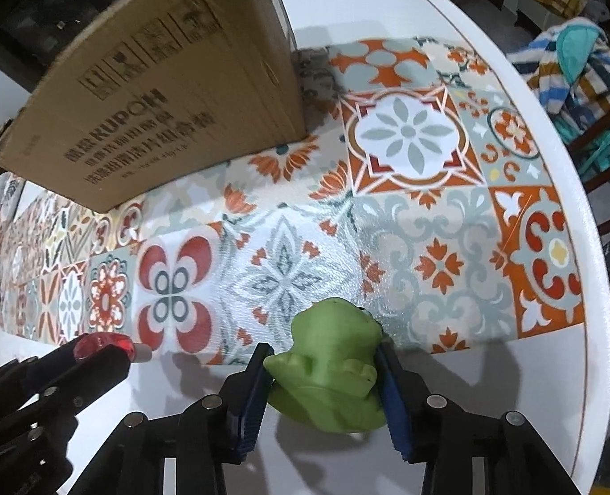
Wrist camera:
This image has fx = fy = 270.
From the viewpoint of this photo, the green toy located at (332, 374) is 84 mm away.
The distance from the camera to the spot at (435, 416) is 61 mm.
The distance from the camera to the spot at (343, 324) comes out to 99 mm.
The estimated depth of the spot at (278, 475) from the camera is 126 mm.
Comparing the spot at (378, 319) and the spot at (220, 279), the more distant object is the spot at (220, 279).
